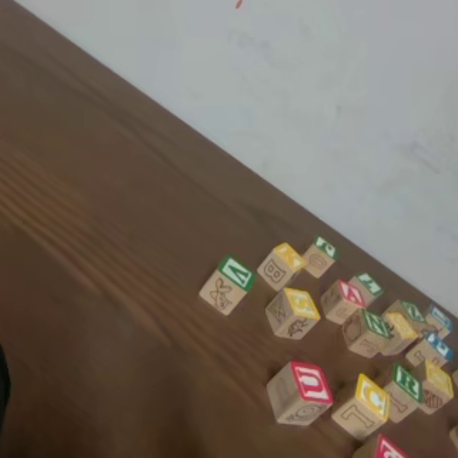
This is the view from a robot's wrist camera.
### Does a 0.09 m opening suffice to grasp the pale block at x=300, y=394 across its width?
Yes

